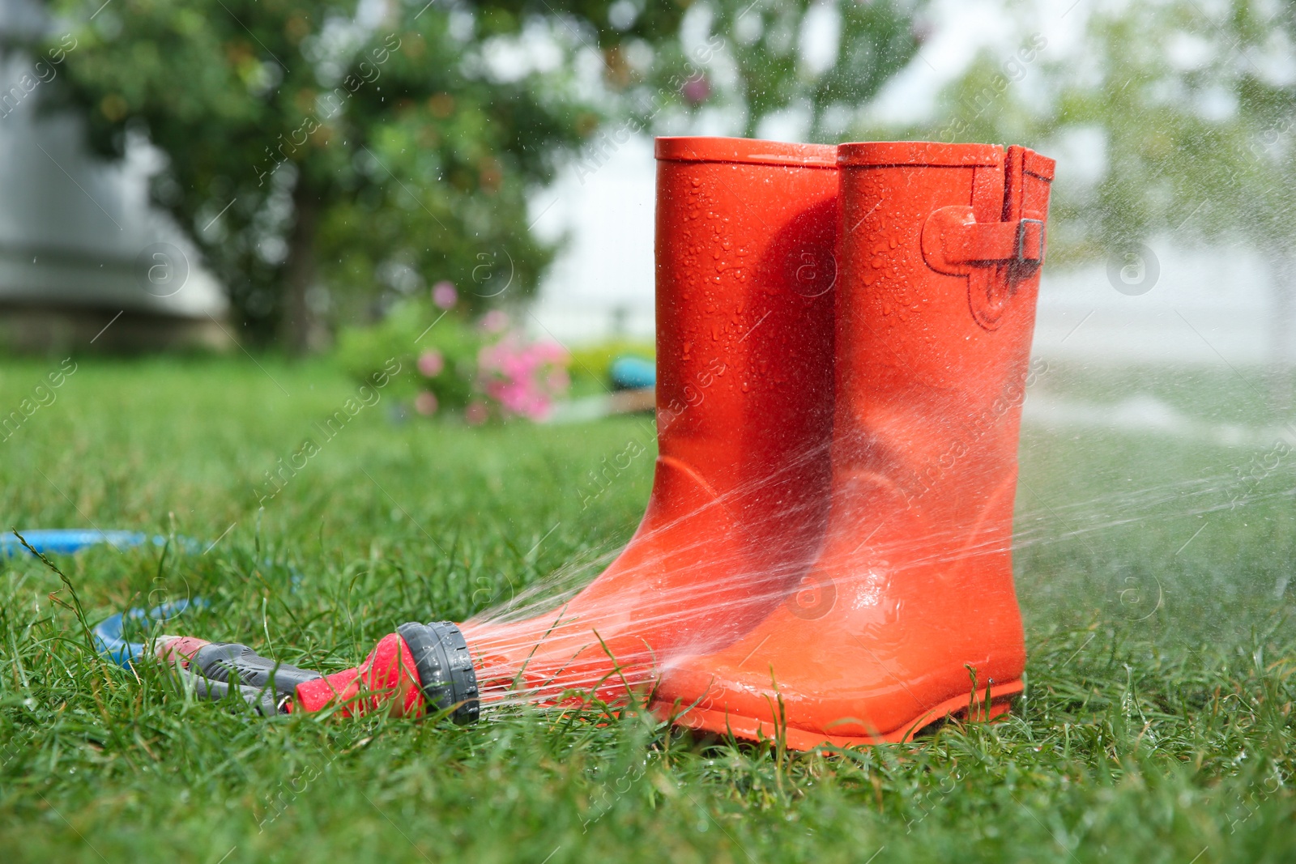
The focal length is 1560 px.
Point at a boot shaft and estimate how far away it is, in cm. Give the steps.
Position in the image: (939, 321)
Edges: (931, 520), (943, 146)
Apparent span = √((943 - 931)² + (520 - 146)²) = 374 px
True span ≈ 21.1 cm
Distance = focal length · true span / apparent span = 1560 · 21.1 / 374 = 88.0 cm
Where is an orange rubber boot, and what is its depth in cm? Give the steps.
Position in the image: (904, 464)
Edges: (841, 744), (982, 148)
Apparent span = √((982 - 841)² + (744 - 148)²) = 612 px
True span ≈ 34.6 cm
Distance = focal length · true span / apparent span = 1560 · 34.6 / 612 = 88.2 cm
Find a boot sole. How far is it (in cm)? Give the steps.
Position in the image: (849, 741)
Edges: (660, 712), (1010, 708)
Apparent span = √((1010 - 660)² + (712 - 708)²) = 350 px
True span ≈ 18.5 cm
Distance = focal length · true span / apparent span = 1560 · 18.5 / 350 = 82.5 cm
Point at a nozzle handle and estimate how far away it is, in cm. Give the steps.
Position in the image: (248, 669)
Edges: (191, 657), (321, 676)
Apparent span = √((321 - 191)² + (676 - 657)²) = 131 px
True span ≈ 7.2 cm
Distance = focal length · true span / apparent span = 1560 · 7.2 / 131 = 85.7 cm
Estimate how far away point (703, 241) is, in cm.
95.1
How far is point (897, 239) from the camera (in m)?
0.876
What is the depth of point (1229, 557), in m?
0.932
